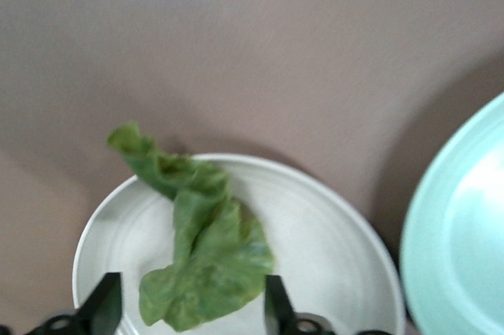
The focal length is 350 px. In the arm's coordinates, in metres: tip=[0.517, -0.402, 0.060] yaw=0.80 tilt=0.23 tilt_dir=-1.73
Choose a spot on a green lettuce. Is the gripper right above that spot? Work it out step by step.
Green lettuce: at (219, 268)
Where the gripper would land: (205, 270)
Gap right in the picture ~ 0.008 m
Gap up in the picture ~ 0.002 m
Picture right, in the arm's axes = (cos(yaw), sin(yaw)) = (cos(0.80), sin(0.80)) = (0.697, 0.717)
Picture up, in the arm's axes = (-sin(yaw), cos(yaw)) = (-0.717, 0.697)
Move = gap right * picture right + gap up * picture up = 0.008 * (0.697, 0.717) + 0.002 * (-0.717, 0.697) = (0.004, 0.007) m
Goal = tip + move = (0.517, -0.402) + (0.004, 0.007) = (0.521, -0.395) m
Distance to move = sqrt(0.004**2 + 0.007**2) = 0.008 m
Lined up (within 0.02 m)? 0.008 < 0.02, so yes
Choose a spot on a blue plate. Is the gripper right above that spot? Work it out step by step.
Blue plate: at (452, 248)
Where the gripper would land: (205, 270)
Gap right in the picture ~ 0.127 m
Gap up in the picture ~ 0.013 m
Picture right, in the arm's axes = (cos(yaw), sin(yaw)) = (cos(0.80), sin(0.80)) = (0.697, 0.717)
Picture up, in the arm's axes = (-sin(yaw), cos(yaw)) = (-0.717, 0.697)
Move = gap right * picture right + gap up * picture up = 0.127 * (0.697, 0.717) + 0.013 * (-0.717, 0.697) = (0.079, 0.100) m
Goal = tip + move = (0.517, -0.402) + (0.079, 0.100) = (0.596, -0.302) m
Distance to move = sqrt(0.079**2 + 0.100**2) = 0.127 m
Lined up (within 0.02 m)? 0.127 >= 0.02, so no
